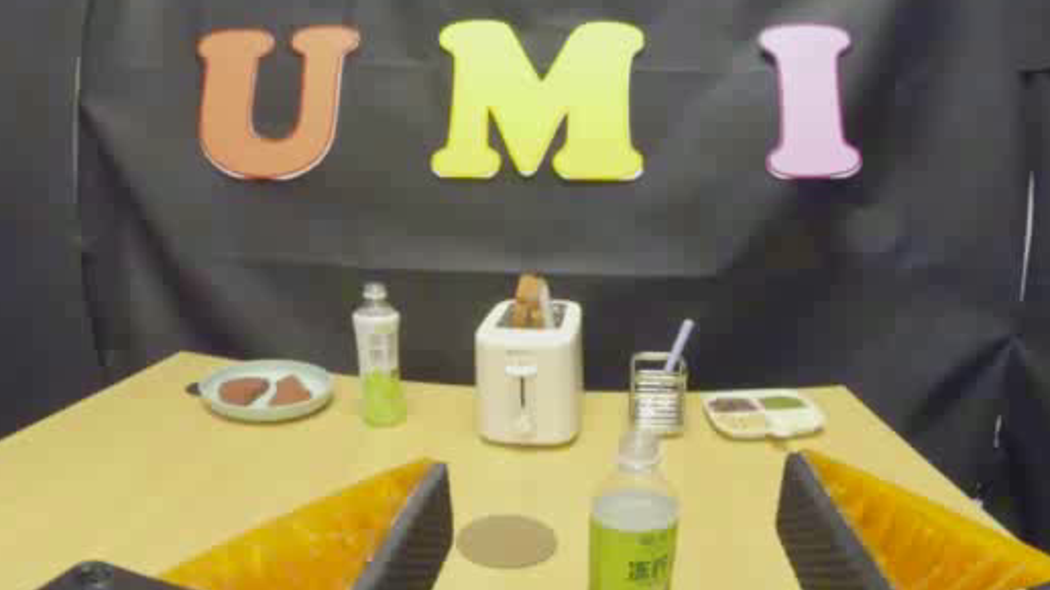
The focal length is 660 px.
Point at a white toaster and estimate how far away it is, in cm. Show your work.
Pixel: (526, 373)
Opposite edges: (477, 372), (580, 372)
Size in pixels = 580 - 477 = 103 px
Physical size: about 12.2 cm
Distance from the camera = focal length * physical size / size in pixels = 660 * 12.2 / 103 = 78.2 cm
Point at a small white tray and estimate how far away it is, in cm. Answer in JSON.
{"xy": [764, 414], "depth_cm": 81.1}
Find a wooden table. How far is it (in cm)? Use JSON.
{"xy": [157, 473], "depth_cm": 51.2}
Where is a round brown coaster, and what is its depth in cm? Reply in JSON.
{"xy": [507, 540], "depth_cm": 51.9}
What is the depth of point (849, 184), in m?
1.051
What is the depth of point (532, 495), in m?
0.612
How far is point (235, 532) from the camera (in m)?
0.444
